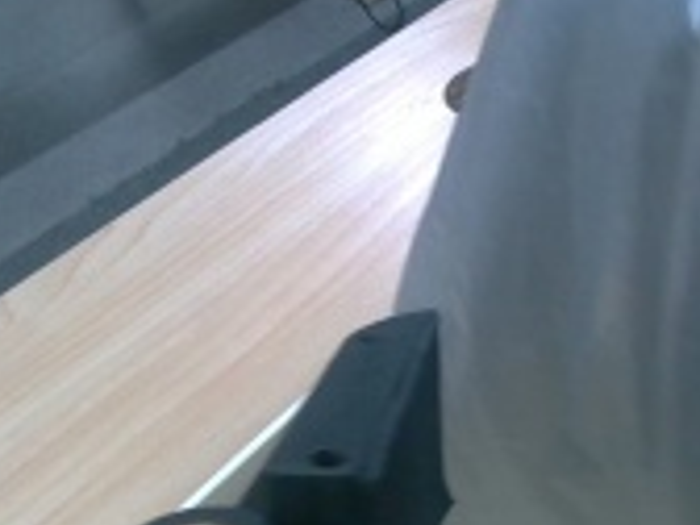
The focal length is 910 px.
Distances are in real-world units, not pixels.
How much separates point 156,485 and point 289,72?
4.529ft

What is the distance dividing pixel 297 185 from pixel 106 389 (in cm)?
12.9

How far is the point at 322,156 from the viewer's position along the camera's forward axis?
0.460m

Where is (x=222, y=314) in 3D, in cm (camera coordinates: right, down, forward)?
(-5.1, 2.3, 40.0)

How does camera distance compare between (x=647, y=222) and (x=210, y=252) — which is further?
(x=210, y=252)

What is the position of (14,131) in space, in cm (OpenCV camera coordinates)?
(-56.2, -22.2, 175.4)

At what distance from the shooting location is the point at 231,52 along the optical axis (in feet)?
5.769

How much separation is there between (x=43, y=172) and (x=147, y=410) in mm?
1339

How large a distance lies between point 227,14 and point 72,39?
0.309 meters

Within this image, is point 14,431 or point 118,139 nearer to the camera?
point 14,431

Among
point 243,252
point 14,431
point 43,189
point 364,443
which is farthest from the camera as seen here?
point 43,189

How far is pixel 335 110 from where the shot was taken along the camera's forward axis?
0.486 m

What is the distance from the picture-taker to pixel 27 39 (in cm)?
198.4

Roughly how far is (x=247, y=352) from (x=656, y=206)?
0.996ft

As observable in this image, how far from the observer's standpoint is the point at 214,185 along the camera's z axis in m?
0.467

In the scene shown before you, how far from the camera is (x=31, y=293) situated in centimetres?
44.5

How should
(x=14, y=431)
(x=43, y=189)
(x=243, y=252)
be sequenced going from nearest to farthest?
(x=14, y=431), (x=243, y=252), (x=43, y=189)

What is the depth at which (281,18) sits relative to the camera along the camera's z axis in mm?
1802

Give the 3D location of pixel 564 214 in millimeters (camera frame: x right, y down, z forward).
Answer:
(23, -5, 97)

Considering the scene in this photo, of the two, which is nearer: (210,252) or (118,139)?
(210,252)

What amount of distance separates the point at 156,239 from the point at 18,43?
5.471 feet

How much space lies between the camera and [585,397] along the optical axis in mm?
96

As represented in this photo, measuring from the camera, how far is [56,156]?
5.459ft
